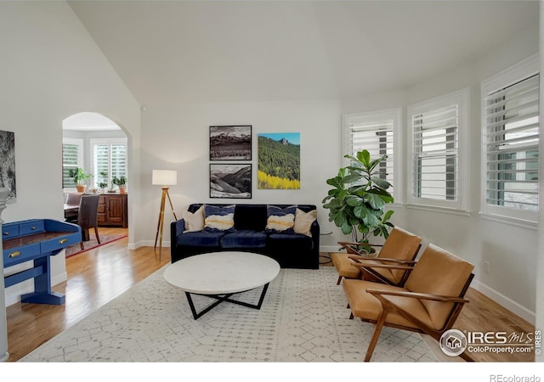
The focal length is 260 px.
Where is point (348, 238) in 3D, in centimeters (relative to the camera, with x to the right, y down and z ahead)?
(137, 84, 458)

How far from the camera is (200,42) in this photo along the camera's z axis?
3789 millimetres

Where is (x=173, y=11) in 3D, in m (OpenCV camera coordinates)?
(-1.30, -2.38, 3.40)

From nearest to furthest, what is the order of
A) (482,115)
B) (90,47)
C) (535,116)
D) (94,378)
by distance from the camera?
(94,378)
(535,116)
(482,115)
(90,47)

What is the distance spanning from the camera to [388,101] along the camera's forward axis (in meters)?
4.24

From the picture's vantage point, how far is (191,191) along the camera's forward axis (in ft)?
16.4

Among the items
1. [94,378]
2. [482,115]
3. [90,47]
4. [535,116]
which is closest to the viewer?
[94,378]

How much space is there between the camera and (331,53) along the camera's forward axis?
12.3ft

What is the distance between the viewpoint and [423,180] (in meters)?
3.85

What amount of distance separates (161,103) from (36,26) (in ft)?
6.77

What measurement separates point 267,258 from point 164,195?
2.54 metres

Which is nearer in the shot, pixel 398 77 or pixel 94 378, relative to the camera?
pixel 94 378

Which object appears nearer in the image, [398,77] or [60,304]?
[60,304]

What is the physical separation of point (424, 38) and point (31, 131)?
16.0 ft

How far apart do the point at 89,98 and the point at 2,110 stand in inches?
49.0

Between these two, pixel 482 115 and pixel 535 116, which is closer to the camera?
pixel 535 116

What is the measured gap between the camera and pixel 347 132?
4582mm

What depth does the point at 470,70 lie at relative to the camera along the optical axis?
10.4 feet

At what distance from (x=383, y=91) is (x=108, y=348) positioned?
482cm

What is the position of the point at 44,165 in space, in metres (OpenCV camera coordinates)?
(-2.82, -0.32, 3.19)

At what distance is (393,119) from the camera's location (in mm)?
4203

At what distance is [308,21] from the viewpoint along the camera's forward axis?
3369 mm

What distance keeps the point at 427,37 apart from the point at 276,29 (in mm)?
1901
